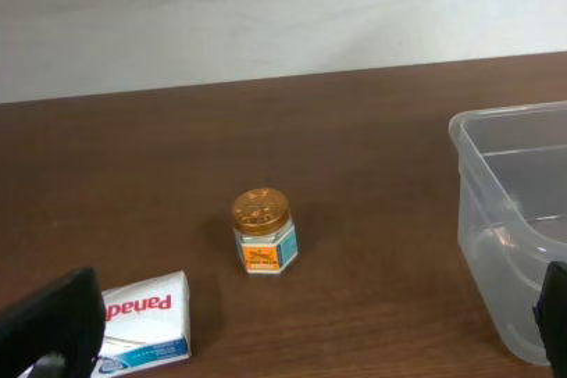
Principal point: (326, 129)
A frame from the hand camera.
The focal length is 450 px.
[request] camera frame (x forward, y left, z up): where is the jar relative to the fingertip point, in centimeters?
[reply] (20.4, 4.2, -1.9)
